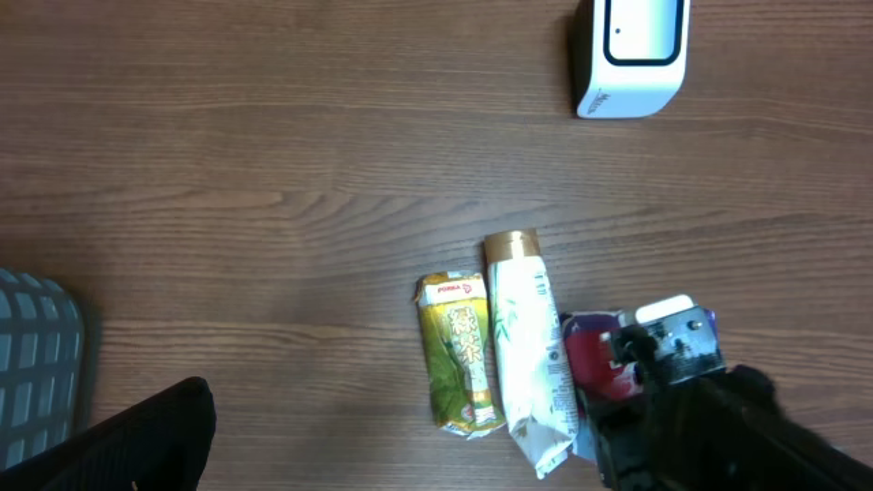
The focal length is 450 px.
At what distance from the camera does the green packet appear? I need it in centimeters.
37.2 centimeters
